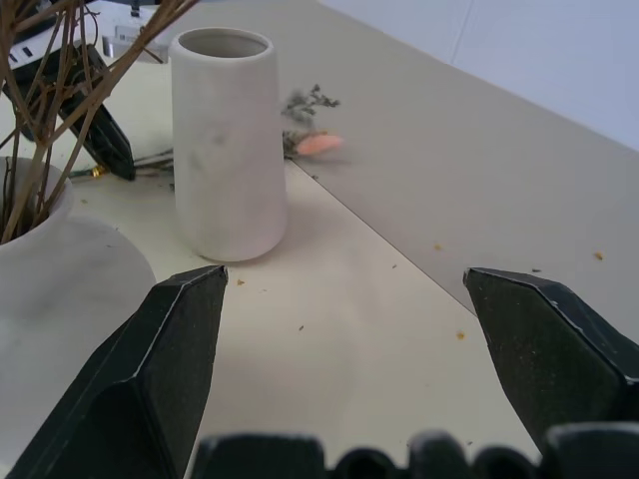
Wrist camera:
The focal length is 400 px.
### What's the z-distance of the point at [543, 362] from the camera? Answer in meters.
0.072 meters

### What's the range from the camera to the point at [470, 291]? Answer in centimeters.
10.1 centimeters

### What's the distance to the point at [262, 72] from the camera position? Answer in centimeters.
21.5 centimeters

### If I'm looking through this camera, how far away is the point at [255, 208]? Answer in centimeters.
26.1 centimeters

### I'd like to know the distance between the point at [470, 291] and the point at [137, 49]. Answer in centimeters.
11.2 centimeters

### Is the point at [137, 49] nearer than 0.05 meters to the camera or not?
No

